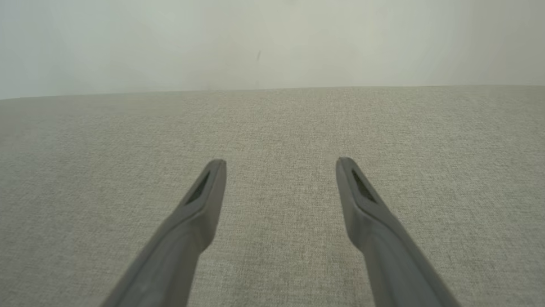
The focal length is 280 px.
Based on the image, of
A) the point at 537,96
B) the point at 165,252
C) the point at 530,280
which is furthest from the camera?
the point at 537,96

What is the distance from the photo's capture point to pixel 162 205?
0.651 ft

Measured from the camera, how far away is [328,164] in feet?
0.702

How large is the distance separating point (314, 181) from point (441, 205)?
0.281ft

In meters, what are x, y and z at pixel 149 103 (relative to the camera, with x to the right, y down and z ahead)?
(-0.157, -0.063, 0.364)

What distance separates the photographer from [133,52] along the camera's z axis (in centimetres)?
58.1

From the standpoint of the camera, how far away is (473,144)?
21.8 cm

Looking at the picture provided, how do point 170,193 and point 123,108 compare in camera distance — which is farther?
point 123,108

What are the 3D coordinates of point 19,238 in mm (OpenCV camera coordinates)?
(-172, 58, 190)

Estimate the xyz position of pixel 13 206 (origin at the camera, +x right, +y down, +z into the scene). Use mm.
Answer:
(-199, 41, 216)

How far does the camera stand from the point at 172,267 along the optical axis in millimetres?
70

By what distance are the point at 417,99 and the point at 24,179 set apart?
0.389 metres

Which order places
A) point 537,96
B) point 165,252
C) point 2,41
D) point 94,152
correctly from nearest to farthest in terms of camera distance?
point 165,252 < point 94,152 < point 537,96 < point 2,41

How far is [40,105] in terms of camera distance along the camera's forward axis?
1.308ft

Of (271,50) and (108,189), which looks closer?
(108,189)

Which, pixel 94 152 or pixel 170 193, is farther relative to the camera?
pixel 94 152

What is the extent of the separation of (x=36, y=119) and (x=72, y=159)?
0.499ft

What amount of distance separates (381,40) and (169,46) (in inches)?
15.91

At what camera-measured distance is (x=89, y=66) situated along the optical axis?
2.026 ft

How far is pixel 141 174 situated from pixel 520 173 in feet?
0.956

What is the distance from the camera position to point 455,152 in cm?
21.1

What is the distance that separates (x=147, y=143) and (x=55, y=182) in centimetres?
7.7

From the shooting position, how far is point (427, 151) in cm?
21.5
